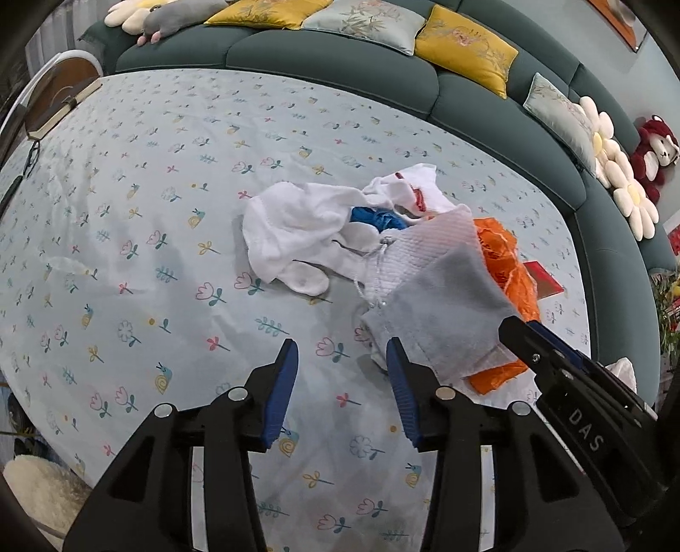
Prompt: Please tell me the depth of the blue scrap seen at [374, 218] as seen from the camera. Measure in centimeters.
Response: 21.4 centimeters.

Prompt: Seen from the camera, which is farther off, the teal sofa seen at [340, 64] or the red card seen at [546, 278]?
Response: The teal sofa.

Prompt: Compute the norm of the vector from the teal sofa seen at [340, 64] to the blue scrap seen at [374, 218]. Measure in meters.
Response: 0.683 meters.

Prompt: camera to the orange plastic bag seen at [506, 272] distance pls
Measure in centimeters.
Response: 15.8 centimeters.

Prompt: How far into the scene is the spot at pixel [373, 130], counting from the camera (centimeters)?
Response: 30.8 centimeters.

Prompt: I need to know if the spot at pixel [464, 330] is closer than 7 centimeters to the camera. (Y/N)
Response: N.

